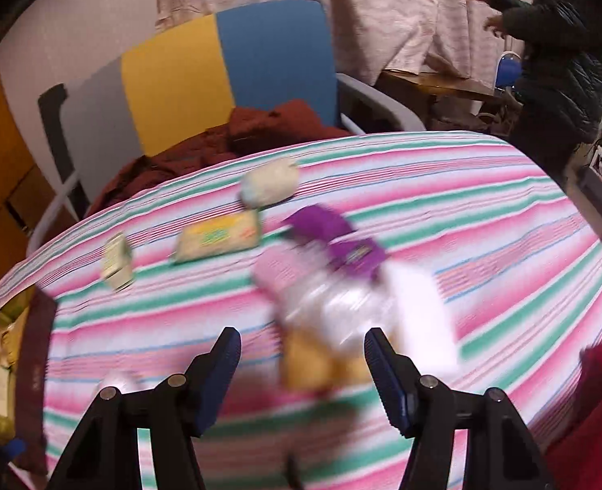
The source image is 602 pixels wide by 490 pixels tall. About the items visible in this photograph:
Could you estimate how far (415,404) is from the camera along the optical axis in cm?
6.1

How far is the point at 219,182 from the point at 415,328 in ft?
1.055

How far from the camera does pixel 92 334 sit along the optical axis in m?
0.199

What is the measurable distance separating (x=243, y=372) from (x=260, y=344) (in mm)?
27

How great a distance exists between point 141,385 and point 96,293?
0.157 meters

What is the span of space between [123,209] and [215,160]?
0.989 feet

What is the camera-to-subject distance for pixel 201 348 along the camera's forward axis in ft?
0.619

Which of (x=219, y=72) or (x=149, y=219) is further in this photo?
(x=219, y=72)

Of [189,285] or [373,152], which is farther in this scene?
[373,152]

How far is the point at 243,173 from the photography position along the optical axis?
360mm

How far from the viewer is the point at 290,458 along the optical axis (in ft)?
0.407

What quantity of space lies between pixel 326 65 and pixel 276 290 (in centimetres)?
86.2

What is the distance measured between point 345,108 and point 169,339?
95.5cm

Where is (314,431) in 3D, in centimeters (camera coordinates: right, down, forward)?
(1.0, 12.9, 13.7)

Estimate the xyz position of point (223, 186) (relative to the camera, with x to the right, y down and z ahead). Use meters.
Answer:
(-0.113, -0.085, 0.343)

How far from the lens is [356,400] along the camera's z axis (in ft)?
0.493

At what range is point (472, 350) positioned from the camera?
15.7 cm

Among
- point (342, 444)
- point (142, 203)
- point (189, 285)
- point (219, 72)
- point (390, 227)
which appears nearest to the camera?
point (342, 444)

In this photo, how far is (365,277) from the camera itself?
0.192 meters

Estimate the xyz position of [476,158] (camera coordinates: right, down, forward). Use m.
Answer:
(0.315, -0.163, 0.347)

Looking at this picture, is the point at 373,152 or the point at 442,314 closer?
the point at 442,314

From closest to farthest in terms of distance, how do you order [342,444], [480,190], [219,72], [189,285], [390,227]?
[342,444] → [189,285] → [390,227] → [480,190] → [219,72]

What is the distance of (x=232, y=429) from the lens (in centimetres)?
14.1
